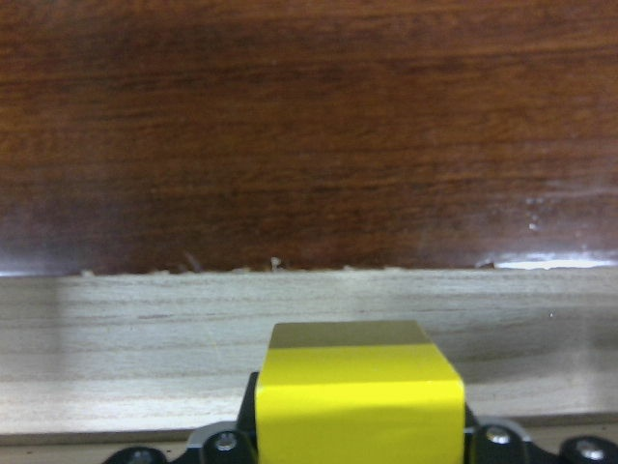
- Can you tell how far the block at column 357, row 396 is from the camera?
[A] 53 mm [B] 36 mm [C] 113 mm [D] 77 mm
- [C]
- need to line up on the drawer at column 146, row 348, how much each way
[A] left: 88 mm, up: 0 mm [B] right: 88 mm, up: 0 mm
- [A]
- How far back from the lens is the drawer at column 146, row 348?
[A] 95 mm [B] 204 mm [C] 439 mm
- [B]
